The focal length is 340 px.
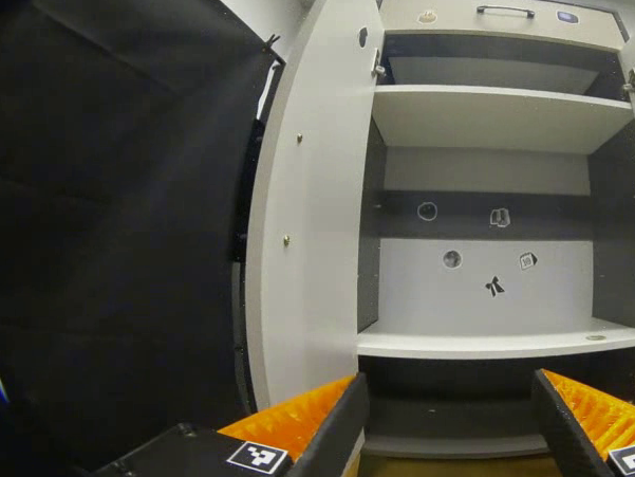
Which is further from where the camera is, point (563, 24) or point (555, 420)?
point (563, 24)

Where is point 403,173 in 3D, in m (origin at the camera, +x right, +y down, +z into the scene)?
(0.189, -0.166, 0.733)

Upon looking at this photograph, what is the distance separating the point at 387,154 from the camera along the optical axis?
0.749 m

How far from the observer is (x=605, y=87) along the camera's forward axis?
1.388 ft

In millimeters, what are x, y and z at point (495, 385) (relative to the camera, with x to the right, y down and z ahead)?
(365, 389, 619)

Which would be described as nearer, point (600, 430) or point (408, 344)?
point (600, 430)

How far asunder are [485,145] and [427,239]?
0.275 meters

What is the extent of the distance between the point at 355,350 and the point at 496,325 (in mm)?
379

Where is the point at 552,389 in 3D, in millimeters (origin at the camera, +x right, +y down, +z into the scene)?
(86, 72, 98)

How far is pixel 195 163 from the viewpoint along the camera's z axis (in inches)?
37.19

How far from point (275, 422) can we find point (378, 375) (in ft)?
2.232

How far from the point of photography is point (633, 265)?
1.239ft

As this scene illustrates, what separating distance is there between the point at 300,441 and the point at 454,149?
29.09 inches

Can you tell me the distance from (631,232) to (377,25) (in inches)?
24.35

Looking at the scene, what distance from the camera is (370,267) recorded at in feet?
2.126

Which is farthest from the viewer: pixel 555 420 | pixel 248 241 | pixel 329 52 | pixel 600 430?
pixel 329 52

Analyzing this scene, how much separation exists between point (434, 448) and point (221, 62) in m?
1.296

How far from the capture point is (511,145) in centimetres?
62.2

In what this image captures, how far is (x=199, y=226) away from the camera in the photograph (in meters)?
0.958

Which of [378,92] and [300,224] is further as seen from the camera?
[378,92]

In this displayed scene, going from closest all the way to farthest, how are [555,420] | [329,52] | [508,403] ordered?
[555,420] → [329,52] → [508,403]

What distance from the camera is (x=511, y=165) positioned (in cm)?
64.3

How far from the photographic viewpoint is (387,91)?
0.512 m
